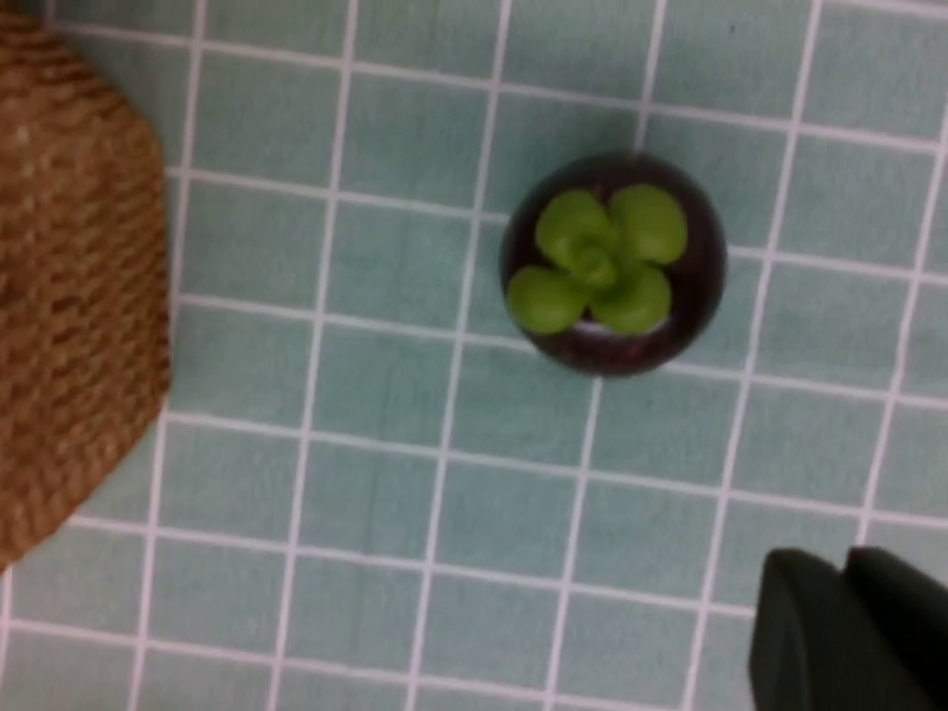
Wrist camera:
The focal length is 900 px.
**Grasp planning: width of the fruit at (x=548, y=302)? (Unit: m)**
About 0.020m across.

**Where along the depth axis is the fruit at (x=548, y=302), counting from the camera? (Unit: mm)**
244mm from the camera.

